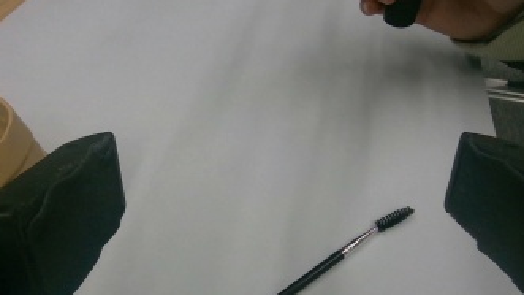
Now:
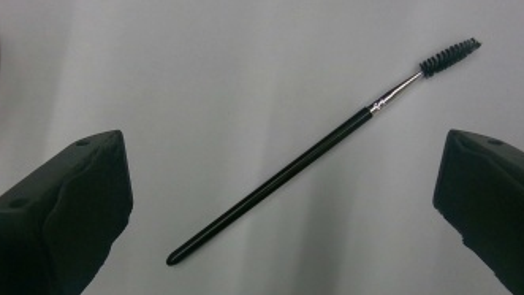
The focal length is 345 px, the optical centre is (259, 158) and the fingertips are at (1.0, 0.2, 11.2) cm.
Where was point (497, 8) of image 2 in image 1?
[421, 189]
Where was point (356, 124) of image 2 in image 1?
[333, 262]
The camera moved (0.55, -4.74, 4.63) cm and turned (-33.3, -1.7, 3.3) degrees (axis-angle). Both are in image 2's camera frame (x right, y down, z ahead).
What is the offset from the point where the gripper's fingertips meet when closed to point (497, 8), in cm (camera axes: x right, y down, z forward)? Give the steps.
Same point in image 1: (421, 189)
Lens distortion: small
Without the rotation = (421, 189) rotated by (33.3, 1.7, -3.3) degrees = (453, -40)
Parallax in y = -40 - 8 = -48 px
Pixels from centre = -40 - 158 = -198 px
Depth = (focal length * move down - pixels from centre * move ahead) / parallax = (345 * (-4.74) - (-198) * 4.63) / (-48) = (-1635.3 - (-916.74)) / (-48) = -718.56 / (-48) = 15.0 cm
Right of the camera ~ 10.5 cm
Down from the camera ~ -6.6 cm
From the fingertips = (right, down, depth) - fingertips = (10.5, -6.6, 15.0) - (1.0, 0.2, 11.2) = (9.5, -6.8, 3.8) cm
Between the fingers? no
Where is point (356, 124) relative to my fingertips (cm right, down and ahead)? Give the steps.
Same point in image 1: (333, 262)
Lens distortion: small
Without the rotation = (333, 262) rotated by (33.3, 1.7, -3.3) degrees = (344, 51)
Parallax in y = 51 - 124 = -73 px
Pixels from centre = 51 - 158 = -107 px
Depth = (focal length * move down - pixels from centre * move ahead) / parallax = (345 * (-4.74) - (-107) * 4.63) / (-73) = (-1635.3 - (-495.41)) / (-73) = -1139.89 / (-73) = 15.6 cm
Right of the camera = (x - centre x) * depth / focal length = (356 - 259) * 15.6 / 345 = 4.4 cm
Down from the camera = (y - centre y) * depth / focal length = (124 - 158) * 15.6 / 345 = -1.5 cm
From the fingertips = (right, down, depth) - fingertips = (4.4, -1.5, 15.6) - (1.0, 0.2, 11.2) = (3.4, -1.7, 4.4) cm
Between the fingers? no
